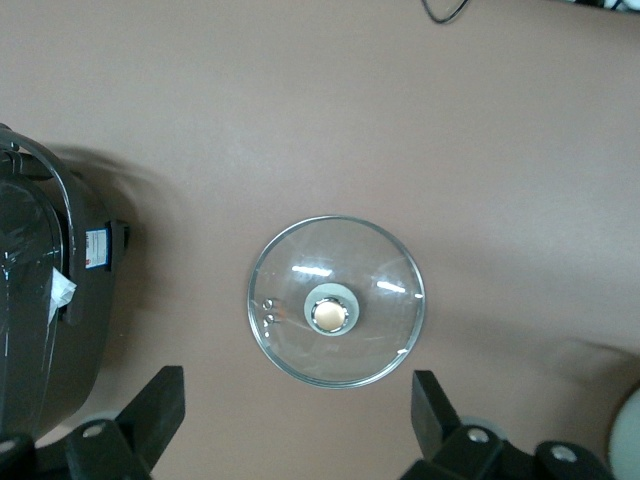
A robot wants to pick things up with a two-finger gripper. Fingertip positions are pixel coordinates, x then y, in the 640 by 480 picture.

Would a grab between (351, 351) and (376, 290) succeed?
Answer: No

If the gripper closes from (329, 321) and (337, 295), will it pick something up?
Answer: No

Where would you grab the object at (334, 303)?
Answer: [[324, 340], [342, 276]]

